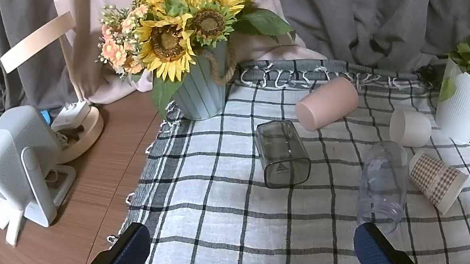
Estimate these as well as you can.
Q1. Would the pink cup at pixel 326,104 lead if the pink cup at pixel 326,104 and the checked paper cup at pixel 437,183 got reeled in toward the camera together?
A1. no

Q2. If the photo were a map with north at the top, would the smoky square cup at pixel 282,153 be north of the pink cup at pixel 326,104?
A2. no

Q3. Listing them left to right as the camera sees them, which should I name first, the sunflower vase at pixel 199,90 or the pink cup at pixel 326,104?
A3. the sunflower vase

Q4. To shift the view from the smoky square cup at pixel 282,153 toward the sunflower vase at pixel 199,90, should the camera pan left or right?
A4. left

Q5. After swapping the pink cup at pixel 326,104 with the white cup at pixel 409,127, is the pink cup at pixel 326,104 on the left or right side of the white cup at pixel 409,127, as seen by the camera?
A5. right

Q6. Sorting items by how far they are from the camera, closest first, does the checked paper cup at pixel 437,183 come after the smoky square cup at pixel 282,153?
A6. no

